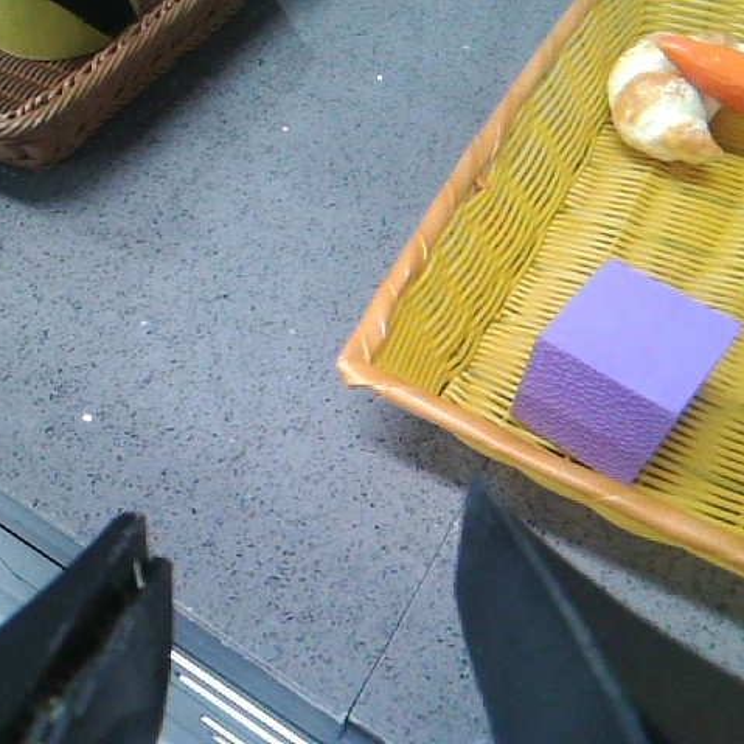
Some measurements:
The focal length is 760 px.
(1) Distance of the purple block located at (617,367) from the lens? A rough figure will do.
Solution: Close to 30 cm.
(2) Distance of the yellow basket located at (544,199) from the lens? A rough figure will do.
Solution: Close to 43 cm.
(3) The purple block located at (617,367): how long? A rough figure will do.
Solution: 8 cm, roughly.
